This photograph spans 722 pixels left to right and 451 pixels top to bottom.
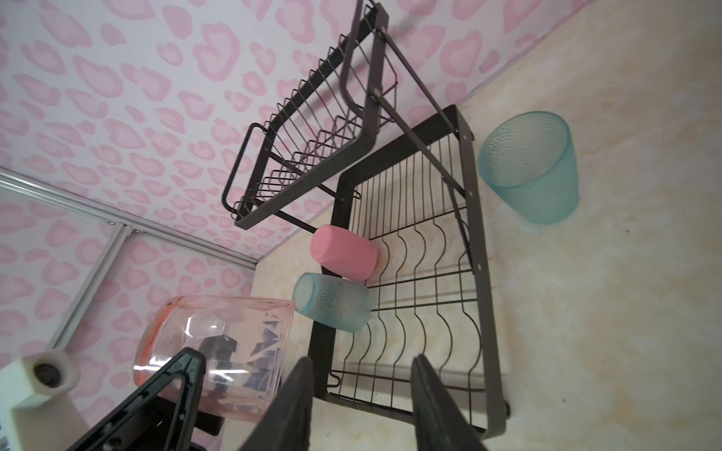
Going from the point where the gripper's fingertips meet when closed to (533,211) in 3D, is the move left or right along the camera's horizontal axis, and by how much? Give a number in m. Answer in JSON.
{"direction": "right", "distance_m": 0.188}

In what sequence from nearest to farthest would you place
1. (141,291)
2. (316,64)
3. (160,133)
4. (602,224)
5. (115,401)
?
(602,224) < (316,64) < (160,133) < (115,401) < (141,291)

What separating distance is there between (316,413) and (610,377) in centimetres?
42.6

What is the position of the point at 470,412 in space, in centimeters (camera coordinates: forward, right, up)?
(28.7, 12.8, -19.8)

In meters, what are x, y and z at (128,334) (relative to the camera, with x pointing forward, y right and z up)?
(0.672, -0.616, -0.268)

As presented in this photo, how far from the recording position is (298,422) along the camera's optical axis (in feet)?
0.24

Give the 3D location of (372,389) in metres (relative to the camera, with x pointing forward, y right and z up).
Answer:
(0.384, 0.021, -0.231)

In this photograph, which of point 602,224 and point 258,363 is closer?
point 258,363

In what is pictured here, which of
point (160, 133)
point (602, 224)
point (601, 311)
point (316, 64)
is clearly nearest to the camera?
point (601, 311)

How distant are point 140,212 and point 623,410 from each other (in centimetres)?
104.2

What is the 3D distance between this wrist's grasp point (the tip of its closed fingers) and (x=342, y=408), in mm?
403

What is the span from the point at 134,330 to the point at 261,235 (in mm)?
404

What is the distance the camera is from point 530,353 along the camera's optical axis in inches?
10.70

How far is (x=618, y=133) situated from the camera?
287mm

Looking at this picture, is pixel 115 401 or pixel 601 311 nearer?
pixel 601 311

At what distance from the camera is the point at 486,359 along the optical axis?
0.25m

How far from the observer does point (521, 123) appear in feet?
0.86

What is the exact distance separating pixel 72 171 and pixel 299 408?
90.3 centimetres

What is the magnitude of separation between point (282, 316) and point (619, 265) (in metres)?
0.32

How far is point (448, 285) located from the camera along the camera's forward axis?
0.36 m

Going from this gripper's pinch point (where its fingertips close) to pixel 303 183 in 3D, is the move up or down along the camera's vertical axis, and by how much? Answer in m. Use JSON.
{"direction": "up", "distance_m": 0.093}

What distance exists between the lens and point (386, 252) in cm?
47.5

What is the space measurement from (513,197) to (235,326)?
10.63 inches

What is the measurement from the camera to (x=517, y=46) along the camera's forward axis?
1.439ft

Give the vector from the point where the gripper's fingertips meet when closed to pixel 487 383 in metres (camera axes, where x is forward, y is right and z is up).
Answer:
(0.141, 0.121, -0.086)

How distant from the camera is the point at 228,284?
907 millimetres

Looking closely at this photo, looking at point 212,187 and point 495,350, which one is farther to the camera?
point 212,187
